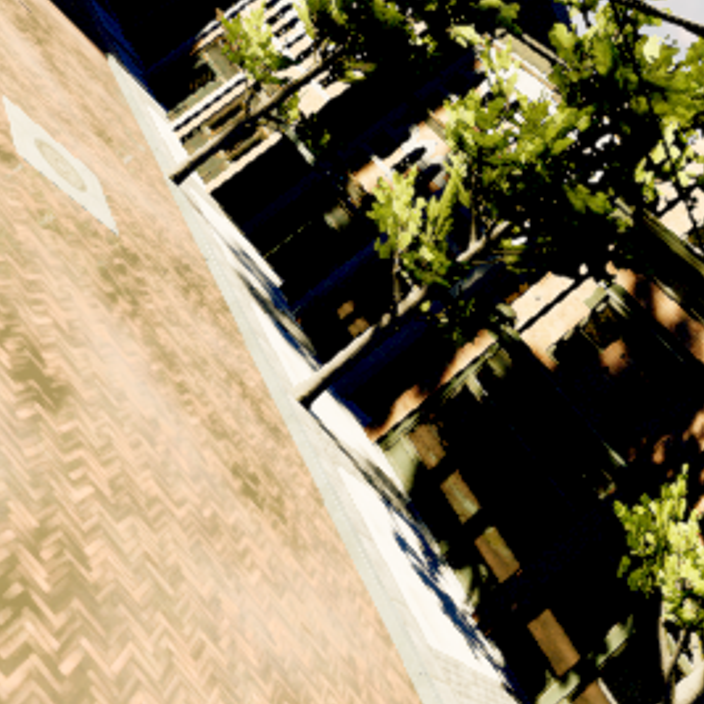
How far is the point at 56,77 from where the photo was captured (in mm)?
18588

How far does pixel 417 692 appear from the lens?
38.5 ft

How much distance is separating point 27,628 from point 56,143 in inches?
414

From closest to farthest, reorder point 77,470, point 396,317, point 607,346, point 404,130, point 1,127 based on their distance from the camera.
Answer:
point 77,470, point 1,127, point 396,317, point 607,346, point 404,130

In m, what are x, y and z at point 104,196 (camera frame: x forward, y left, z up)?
(15.27, 4.08, 2.77)

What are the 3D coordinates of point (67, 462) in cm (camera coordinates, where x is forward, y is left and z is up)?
(826, 236, -87)

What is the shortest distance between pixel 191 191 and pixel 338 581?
12.8 m

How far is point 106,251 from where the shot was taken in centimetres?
1332

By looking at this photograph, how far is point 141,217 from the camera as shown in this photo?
16.5 meters

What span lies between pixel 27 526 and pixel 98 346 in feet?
12.3

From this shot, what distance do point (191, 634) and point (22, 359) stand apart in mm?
3004

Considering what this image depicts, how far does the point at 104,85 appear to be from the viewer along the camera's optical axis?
74.7 feet

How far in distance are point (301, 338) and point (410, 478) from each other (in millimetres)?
4452

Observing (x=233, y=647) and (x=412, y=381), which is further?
(x=412, y=381)

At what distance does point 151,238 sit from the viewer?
633 inches

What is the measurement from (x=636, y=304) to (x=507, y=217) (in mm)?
4308

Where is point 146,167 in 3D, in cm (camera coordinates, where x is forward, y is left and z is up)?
(2010, 452, 433)

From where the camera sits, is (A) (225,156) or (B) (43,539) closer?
(B) (43,539)

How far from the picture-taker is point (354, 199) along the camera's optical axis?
921 inches

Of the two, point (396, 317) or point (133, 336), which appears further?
point (396, 317)

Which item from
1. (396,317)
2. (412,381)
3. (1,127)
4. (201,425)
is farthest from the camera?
(412,381)

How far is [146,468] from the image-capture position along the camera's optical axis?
9497 mm

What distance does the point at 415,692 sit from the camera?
38.1 ft
